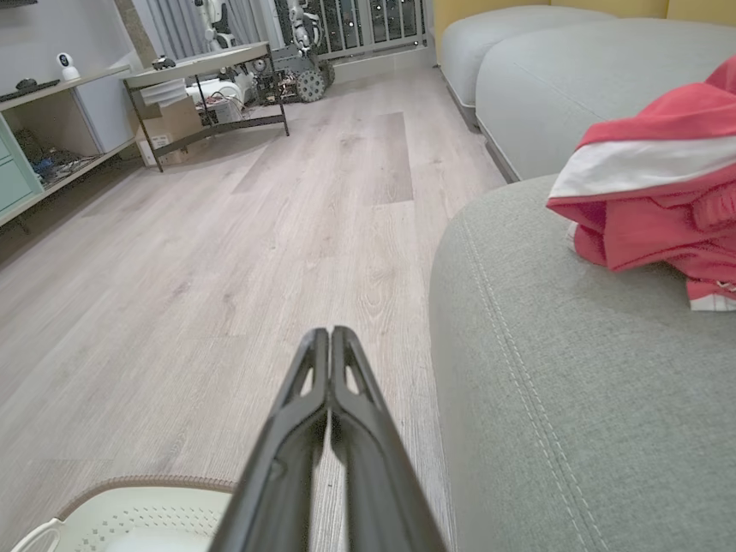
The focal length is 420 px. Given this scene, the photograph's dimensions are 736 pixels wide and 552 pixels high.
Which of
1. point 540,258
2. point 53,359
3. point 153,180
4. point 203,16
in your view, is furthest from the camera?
point 203,16

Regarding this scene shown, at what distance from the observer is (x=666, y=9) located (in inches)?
56.68

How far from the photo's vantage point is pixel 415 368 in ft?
2.54

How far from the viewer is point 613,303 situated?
313 mm

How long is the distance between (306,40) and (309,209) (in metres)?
2.10

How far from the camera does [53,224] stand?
1.78 meters

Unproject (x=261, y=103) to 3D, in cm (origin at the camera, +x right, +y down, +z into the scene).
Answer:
(-82.4, -134.0, 324.4)

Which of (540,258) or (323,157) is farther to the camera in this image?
(323,157)

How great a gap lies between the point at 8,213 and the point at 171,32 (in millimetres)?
2320

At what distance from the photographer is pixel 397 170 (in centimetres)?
161.0

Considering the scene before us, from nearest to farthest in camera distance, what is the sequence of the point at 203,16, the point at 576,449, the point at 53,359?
the point at 576,449, the point at 53,359, the point at 203,16

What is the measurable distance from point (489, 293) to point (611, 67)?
77.1 cm

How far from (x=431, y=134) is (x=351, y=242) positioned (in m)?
0.94

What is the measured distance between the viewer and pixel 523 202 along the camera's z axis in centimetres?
47.6

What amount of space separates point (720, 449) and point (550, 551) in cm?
9.6

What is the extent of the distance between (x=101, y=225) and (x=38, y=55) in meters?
1.15

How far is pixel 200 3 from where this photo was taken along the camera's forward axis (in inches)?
112.62

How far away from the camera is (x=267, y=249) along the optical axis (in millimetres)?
1241

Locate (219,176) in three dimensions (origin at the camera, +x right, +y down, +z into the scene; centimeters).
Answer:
(-69.6, -46.8, 194.9)

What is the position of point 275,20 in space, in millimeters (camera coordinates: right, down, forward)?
(-730, -2025, 3297)

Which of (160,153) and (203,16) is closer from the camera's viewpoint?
(160,153)

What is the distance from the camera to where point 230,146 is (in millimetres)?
2375

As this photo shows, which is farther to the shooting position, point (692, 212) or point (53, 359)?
point (53, 359)
